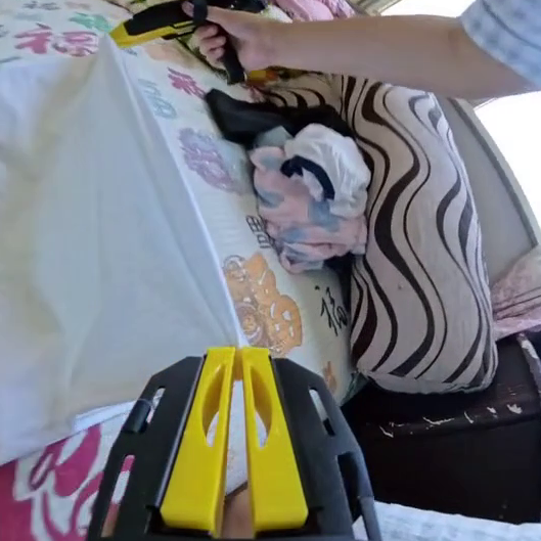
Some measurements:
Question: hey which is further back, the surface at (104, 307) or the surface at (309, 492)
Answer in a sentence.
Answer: I think the surface at (104, 307).

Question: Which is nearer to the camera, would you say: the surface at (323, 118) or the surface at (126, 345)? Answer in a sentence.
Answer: The surface at (126, 345) is closest.

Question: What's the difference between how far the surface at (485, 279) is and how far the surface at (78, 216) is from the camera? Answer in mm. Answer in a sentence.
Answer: I'd say 262 millimetres.

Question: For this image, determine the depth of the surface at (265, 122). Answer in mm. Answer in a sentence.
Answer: That's 580 millimetres.

